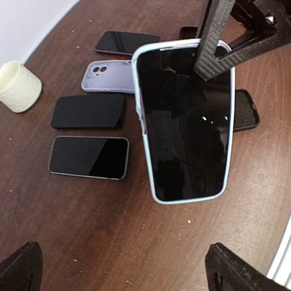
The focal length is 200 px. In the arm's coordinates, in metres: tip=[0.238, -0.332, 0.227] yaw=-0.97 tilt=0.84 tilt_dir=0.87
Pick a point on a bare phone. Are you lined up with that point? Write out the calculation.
Bare phone: at (89, 158)
Where the gripper would land if it went straight down: (164, 238)
Offset right in the picture ~ -0.120 m
Offset up in the picture ~ 0.132 m
Picture right, in the arm's axes = (cos(yaw), sin(yaw)) = (cos(-0.97), sin(-0.97)) = (0.565, -0.825)
Picture up, in the arm's axes = (-sin(yaw), cos(yaw)) = (0.825, 0.565)
Move = offset right * picture right + offset up * picture up = -0.120 * (0.565, -0.825) + 0.132 * (0.825, 0.565) = (0.041, 0.174) m
Goal = tip + move = (0.238, -0.332) + (0.041, 0.174) = (0.279, -0.158) m
Distance to move = sqrt(0.041**2 + 0.174**2) = 0.179 m
Lined up (within 0.02 m)? 0.179 >= 0.02, so no
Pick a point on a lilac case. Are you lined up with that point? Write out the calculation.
Lilac case: at (108, 77)
Where the gripper would land if it went straight down: (164, 238)
Offset right in the picture ~ -0.090 m
Offset up in the picture ~ 0.302 m
Picture right, in the arm's axes = (cos(yaw), sin(yaw)) = (cos(-0.97), sin(-0.97)) = (0.565, -0.825)
Picture up, in the arm's axes = (-sin(yaw), cos(yaw)) = (0.825, 0.565)
Move = offset right * picture right + offset up * picture up = -0.090 * (0.565, -0.825) + 0.302 * (0.825, 0.565) = (0.198, 0.245) m
Goal = tip + move = (0.238, -0.332) + (0.198, 0.245) = (0.436, -0.087) m
Distance to move = sqrt(0.198**2 + 0.245**2) = 0.315 m
Lined up (within 0.02 m)? 0.315 >= 0.02, so no
